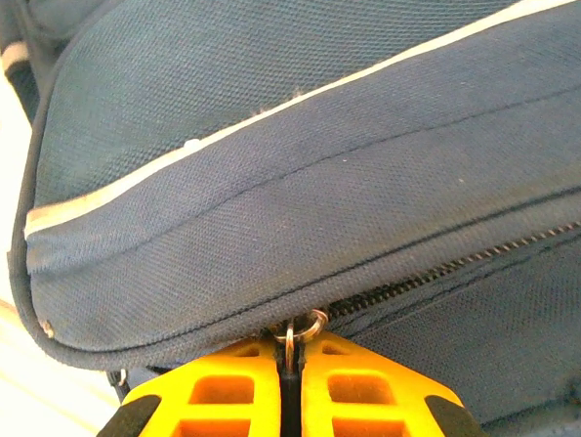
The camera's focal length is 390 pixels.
Prompt: Can you tell how far the spot at pixel (181, 26) is from the camera (mm)?
Response: The distance from the camera to the spot at pixel (181, 26) comes out to 141 millimetres.

Prompt: how far is it the spot at pixel (316, 426) to the spot at pixel (262, 381)
(Unit: mm)
Response: Between the spot at pixel (316, 426) and the spot at pixel (262, 381), the distance is 16 millimetres.

Prompt: Could you check if the spot at pixel (316, 426) is closer to the camera than 26 millimetres? (yes/no)
Response: No

Prompt: What is the true 3D distance from the spot at pixel (243, 262) to the spot at pixel (373, 278) (mm)?
Response: distance from the spot at pixel (243, 262) to the spot at pixel (373, 278) is roughly 32 millimetres

Prompt: In the actual world, the spot at pixel (188, 302) is how far from the spot at pixel (181, 26) (mm)?
Response: The segment joining the spot at pixel (188, 302) and the spot at pixel (181, 26) has a length of 103 millimetres.

Prompt: Determine whether the spot at pixel (243, 262) is located at a distance greater than 200 millimetres from the camera. (yes/no)
Response: No

Prompt: What's the z-distance of the spot at pixel (373, 278) from the camera (mm)?
Response: Looking through the camera, the spot at pixel (373, 278) is about 89 millimetres away.

Prompt: What's the depth to the spot at pixel (262, 381) (mm)?
Response: The spot at pixel (262, 381) has a depth from the camera of 69 millimetres.

